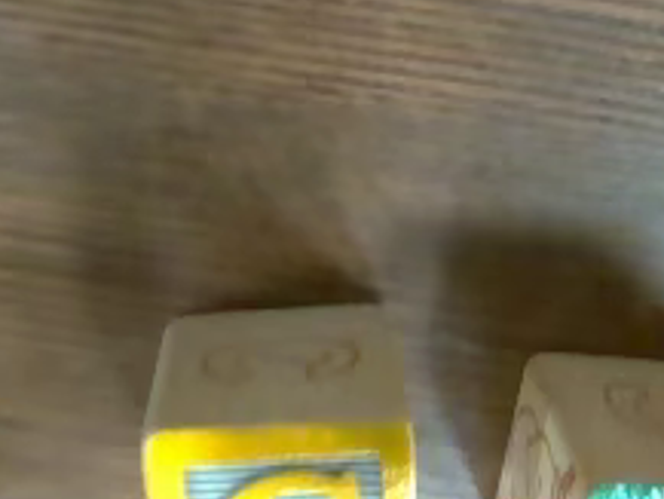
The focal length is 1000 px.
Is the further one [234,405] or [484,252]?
[484,252]

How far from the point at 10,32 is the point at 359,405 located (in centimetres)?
6.2

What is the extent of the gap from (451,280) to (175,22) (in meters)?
0.049

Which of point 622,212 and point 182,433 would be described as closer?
point 182,433

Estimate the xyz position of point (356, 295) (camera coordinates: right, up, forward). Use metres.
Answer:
(0.003, -0.006, 0.136)

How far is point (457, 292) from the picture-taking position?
13.7 centimetres

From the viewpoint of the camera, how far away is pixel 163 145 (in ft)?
0.416

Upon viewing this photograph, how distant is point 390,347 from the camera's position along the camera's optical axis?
0.408 feet

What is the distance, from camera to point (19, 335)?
135 mm

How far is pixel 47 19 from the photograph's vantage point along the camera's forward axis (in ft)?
0.394

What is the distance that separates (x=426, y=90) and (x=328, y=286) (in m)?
0.029

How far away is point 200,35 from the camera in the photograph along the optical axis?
4.80 inches

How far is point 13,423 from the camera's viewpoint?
0.141 m

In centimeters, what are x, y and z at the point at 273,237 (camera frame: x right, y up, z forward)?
(-0.8, 0.2, 13.2)

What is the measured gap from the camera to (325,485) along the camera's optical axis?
0.111 meters

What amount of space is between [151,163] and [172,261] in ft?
0.046

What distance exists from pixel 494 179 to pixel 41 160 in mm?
59

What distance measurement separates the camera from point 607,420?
0.125 metres

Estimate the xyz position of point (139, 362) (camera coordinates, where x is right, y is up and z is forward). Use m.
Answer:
(-0.027, -0.016, 0.138)

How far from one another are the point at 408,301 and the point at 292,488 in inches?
1.40
